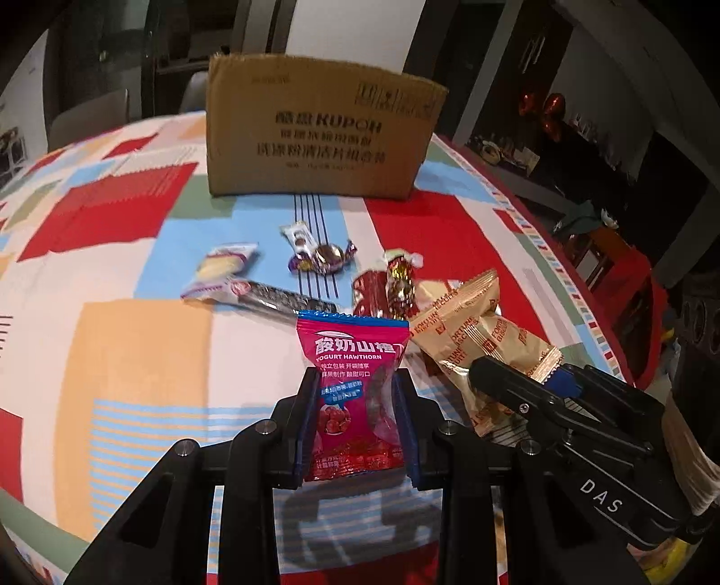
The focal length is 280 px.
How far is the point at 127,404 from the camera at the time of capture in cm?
11.6

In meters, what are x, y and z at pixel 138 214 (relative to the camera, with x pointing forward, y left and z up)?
(0.213, 0.231, 0.097)

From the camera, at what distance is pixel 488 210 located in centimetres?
37.7

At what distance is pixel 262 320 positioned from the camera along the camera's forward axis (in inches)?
6.96

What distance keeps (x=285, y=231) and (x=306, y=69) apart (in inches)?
5.87

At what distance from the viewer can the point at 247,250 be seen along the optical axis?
0.196m

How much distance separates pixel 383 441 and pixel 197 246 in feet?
0.676

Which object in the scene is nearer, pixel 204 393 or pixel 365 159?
pixel 204 393

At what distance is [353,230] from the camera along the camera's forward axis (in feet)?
0.846

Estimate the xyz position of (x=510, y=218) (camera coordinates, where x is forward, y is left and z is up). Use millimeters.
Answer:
(386, -253, 143)

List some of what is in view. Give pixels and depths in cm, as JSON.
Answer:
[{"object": "brown corrugated cardboard box", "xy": [320, 131], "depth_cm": 22.1}]

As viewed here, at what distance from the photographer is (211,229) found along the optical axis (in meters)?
0.220

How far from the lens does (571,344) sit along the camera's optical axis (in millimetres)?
235

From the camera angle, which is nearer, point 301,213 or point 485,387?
point 485,387

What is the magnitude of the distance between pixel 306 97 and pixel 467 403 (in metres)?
0.264

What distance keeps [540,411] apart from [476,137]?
2691mm

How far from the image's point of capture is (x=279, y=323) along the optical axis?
0.583 feet

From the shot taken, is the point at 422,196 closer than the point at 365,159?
No
